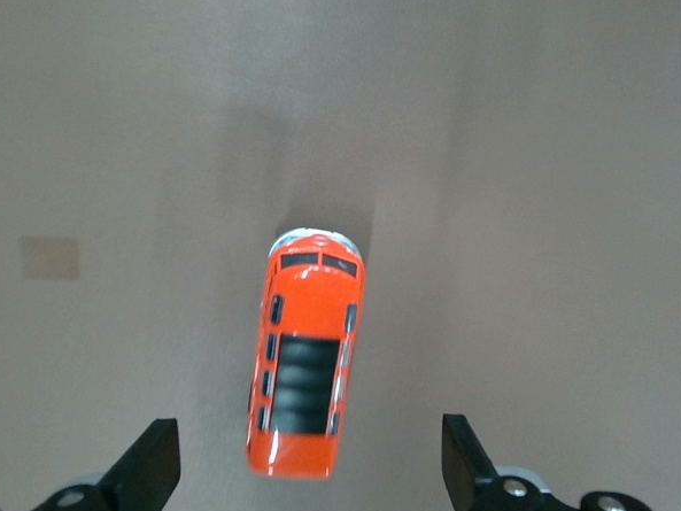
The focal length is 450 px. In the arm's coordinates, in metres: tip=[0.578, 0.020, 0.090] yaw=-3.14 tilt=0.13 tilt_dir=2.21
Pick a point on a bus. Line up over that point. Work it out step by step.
Bus: at (304, 363)
Where the gripper would land: (311, 370)
Error right in the picture ≈ -0.003 m
Error up in the picture ≈ 0.004 m
Picture right, in the arm's axes = (cos(yaw), sin(yaw)) = (cos(-3.14), sin(-3.14)) = (-1.000, -0.002)
Picture up, in the arm's axes = (-sin(yaw), cos(yaw)) = (0.002, -1.000)
Move = error right * picture right + error up * picture up = -0.003 * (-1.000, -0.002) + 0.004 * (0.002, -1.000) = (0.003, -0.004) m
Target = tip + move = (0.578, 0.020) + (0.003, -0.004) = (0.581, 0.016) m
Length of the move = sqrt(0.003^2 + (-0.004)^2) = 0.005 m
Already lined up (within 0.02 m)? 0.005 < 0.02, so yes
